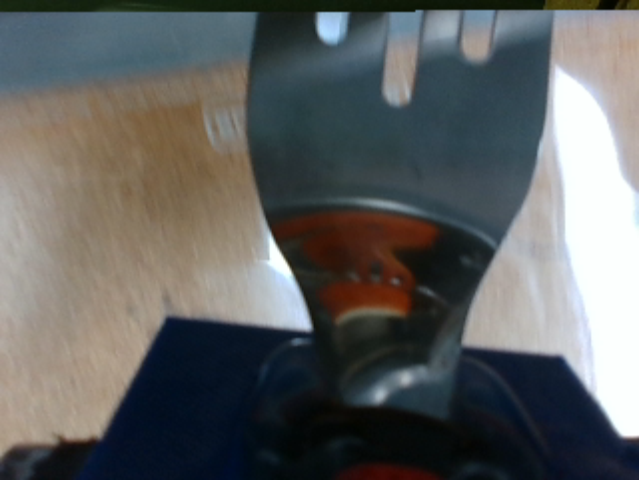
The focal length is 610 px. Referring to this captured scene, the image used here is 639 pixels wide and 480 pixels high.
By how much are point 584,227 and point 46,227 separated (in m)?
0.217

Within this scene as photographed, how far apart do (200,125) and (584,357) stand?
0.634 ft

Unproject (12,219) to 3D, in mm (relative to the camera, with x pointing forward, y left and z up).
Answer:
(218, 112, 7)

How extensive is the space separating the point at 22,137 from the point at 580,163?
0.220 meters

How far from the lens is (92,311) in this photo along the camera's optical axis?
0.745 ft

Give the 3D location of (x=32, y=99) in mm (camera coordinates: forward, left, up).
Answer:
(215, 103, 49)

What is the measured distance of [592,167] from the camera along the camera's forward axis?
0.870 feet

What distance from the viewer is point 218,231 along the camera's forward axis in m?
0.234

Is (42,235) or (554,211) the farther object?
(554,211)

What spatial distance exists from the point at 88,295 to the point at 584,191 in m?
0.206

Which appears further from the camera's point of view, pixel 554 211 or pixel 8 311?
pixel 554 211

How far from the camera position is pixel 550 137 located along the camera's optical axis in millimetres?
259

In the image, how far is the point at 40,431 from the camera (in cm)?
22.8

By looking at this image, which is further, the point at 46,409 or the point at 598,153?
the point at 598,153

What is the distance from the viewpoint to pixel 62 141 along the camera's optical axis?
8.61 inches

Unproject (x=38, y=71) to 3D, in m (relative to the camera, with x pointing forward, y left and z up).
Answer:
(0.153, 0.072, 0.042)

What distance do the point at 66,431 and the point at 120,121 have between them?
0.117 metres

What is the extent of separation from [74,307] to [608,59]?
0.237 m

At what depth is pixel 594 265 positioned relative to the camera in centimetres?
27.1

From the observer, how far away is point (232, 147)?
231 millimetres

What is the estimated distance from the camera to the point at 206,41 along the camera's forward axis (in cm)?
16.0
